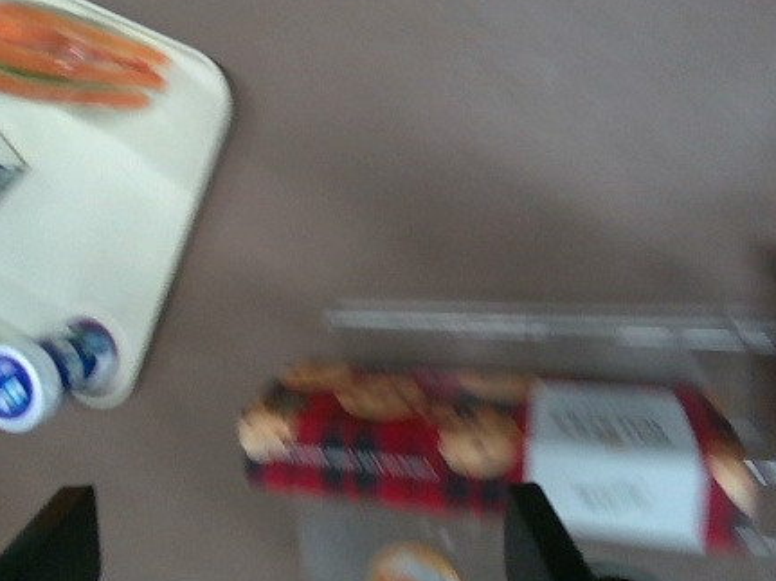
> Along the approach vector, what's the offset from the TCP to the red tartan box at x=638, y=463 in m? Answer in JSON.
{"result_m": 0.144}
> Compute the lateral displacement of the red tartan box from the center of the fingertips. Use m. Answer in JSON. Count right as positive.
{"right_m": 0.135}
